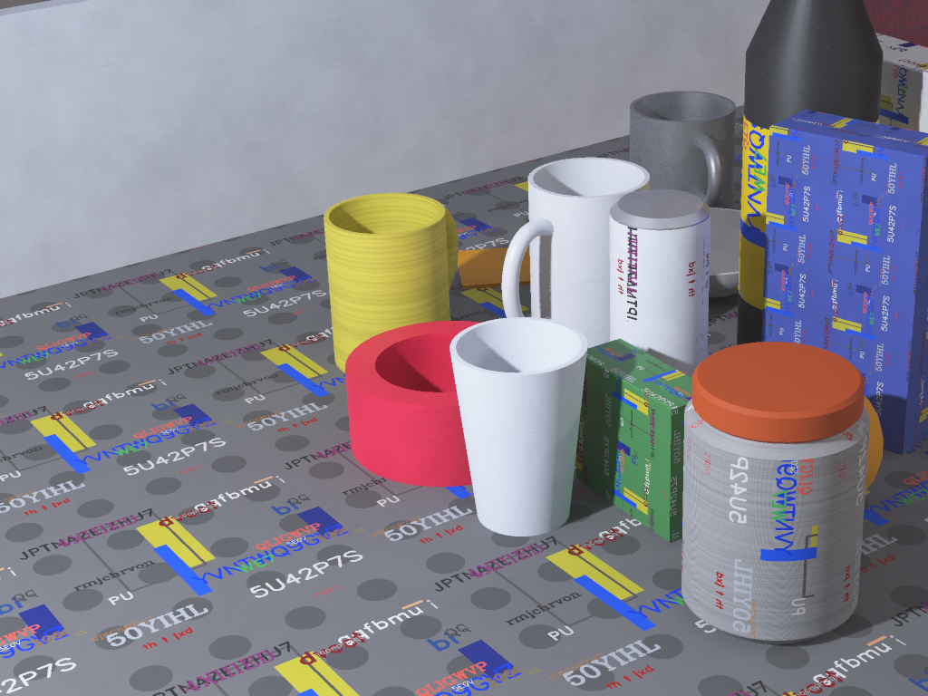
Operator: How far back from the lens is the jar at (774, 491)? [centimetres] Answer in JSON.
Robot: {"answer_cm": 72.5}
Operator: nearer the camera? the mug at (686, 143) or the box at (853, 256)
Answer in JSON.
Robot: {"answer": "box"}
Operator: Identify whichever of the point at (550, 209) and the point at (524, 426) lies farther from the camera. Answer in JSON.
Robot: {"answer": "point at (550, 209)"}
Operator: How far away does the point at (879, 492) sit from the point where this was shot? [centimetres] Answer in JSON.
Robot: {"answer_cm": 88.2}
